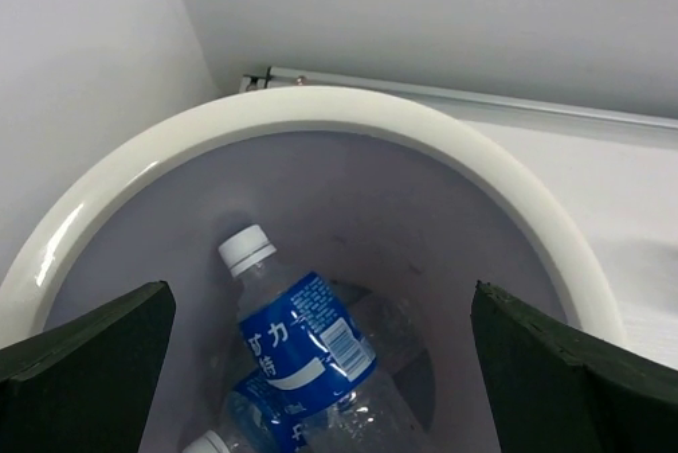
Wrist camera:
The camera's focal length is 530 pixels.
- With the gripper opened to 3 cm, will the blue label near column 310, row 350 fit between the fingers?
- Nope
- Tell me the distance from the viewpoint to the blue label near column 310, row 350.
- About 29.4 cm.
